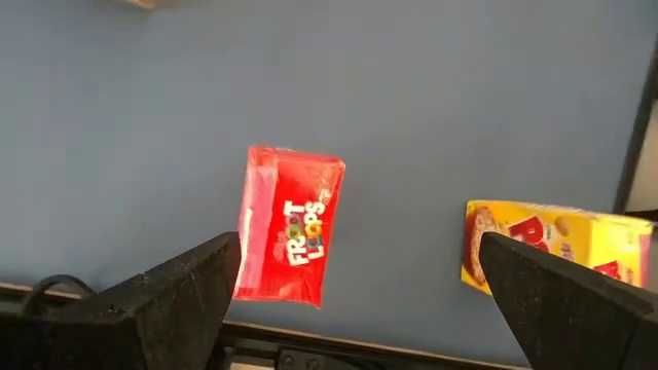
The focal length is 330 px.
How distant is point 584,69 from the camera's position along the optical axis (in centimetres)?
32.1

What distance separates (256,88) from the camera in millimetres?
257

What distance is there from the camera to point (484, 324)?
30.8cm

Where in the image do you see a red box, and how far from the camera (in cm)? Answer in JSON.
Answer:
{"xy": [289, 226], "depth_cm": 15.1}

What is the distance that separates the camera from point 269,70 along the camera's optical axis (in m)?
0.259

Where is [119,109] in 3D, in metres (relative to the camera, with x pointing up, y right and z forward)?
(0.057, -0.153, 0.238)

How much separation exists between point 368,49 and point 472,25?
10.2 cm

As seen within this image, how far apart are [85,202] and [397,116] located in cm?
24.6

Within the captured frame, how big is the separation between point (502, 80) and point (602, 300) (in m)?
0.286

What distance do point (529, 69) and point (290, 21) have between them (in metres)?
0.224

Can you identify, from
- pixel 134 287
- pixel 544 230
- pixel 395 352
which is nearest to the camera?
pixel 134 287

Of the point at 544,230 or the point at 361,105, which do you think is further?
the point at 361,105

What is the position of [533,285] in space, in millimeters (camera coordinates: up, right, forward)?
(-24, 50, 83)

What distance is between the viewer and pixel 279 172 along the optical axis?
151 millimetres

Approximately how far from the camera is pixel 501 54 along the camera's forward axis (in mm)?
301

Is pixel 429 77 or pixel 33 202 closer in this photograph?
pixel 33 202

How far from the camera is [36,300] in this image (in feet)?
0.738

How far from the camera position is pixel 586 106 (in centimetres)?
32.4
